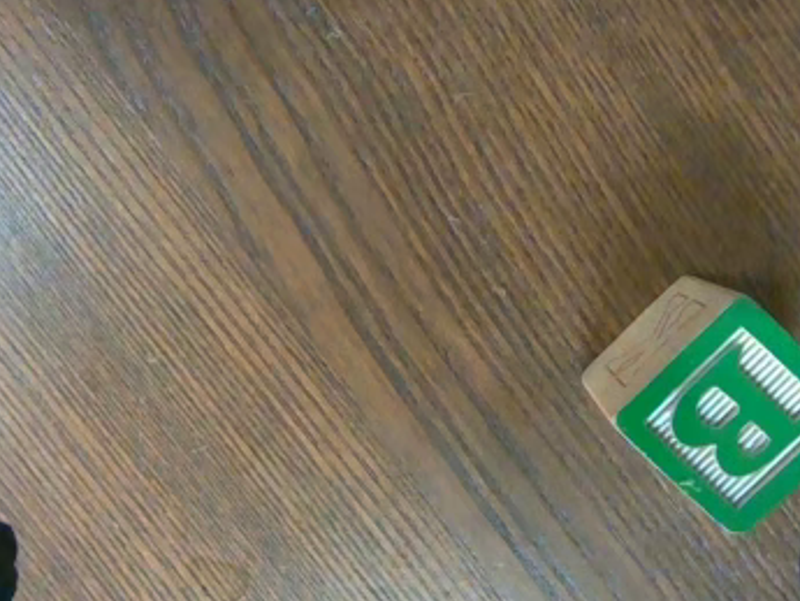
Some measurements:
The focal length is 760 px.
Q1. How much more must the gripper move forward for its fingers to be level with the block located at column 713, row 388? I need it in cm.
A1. 3.1 cm

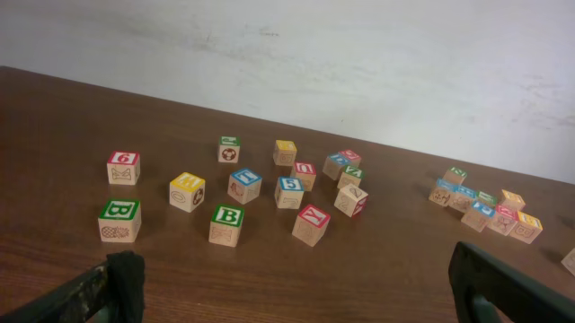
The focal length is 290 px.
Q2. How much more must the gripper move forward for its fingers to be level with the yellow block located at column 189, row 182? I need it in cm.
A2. 22.5 cm

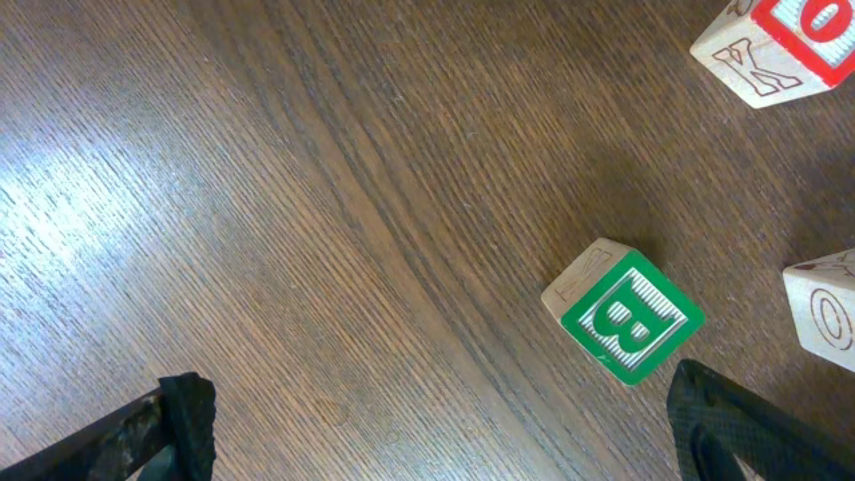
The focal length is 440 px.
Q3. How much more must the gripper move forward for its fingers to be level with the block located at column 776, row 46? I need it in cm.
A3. 8.9 cm

